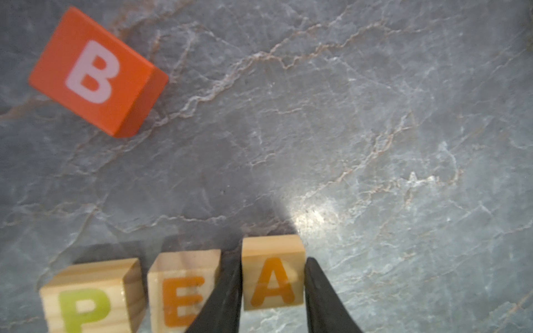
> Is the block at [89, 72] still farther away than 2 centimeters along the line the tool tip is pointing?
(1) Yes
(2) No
2
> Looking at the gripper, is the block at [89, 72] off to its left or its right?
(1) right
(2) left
2
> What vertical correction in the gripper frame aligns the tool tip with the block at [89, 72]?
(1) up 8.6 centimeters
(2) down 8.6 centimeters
1
